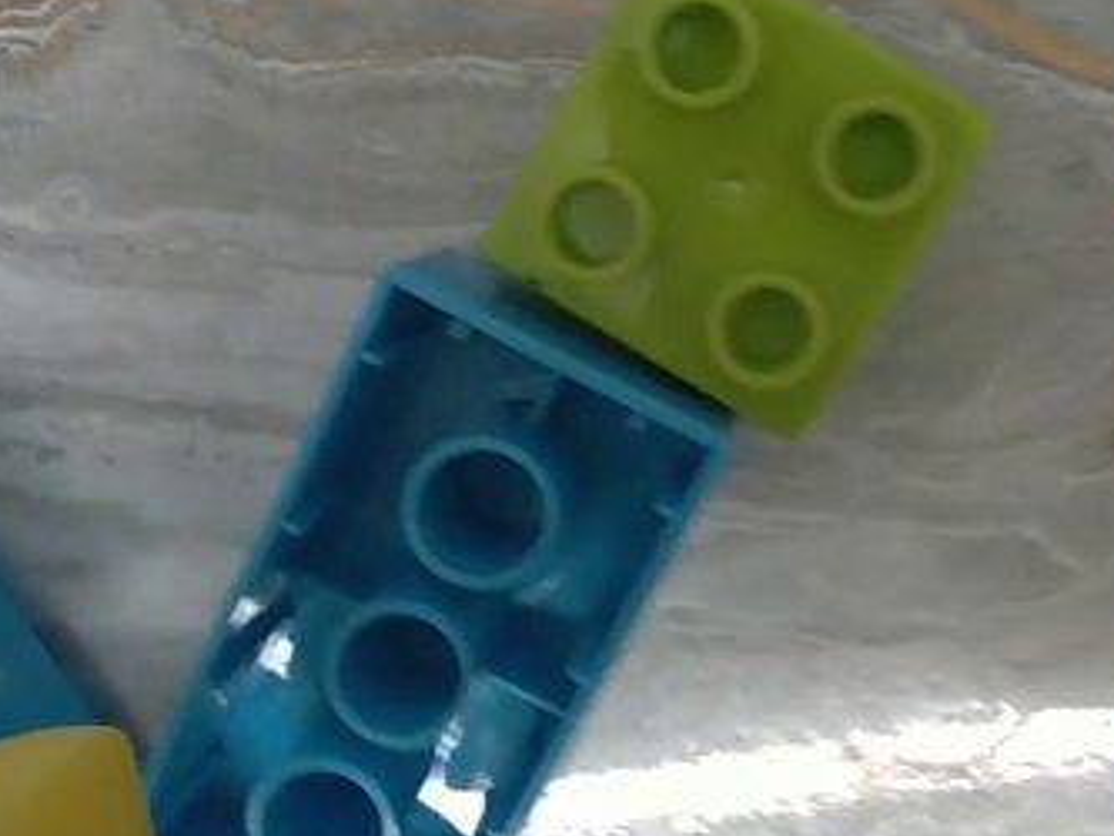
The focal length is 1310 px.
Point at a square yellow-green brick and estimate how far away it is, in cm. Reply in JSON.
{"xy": [744, 178], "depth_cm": 10.6}
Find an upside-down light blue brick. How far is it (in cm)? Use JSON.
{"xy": [433, 687], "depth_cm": 11.4}
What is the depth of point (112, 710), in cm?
13.6
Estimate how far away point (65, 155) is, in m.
0.129
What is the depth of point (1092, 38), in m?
0.122
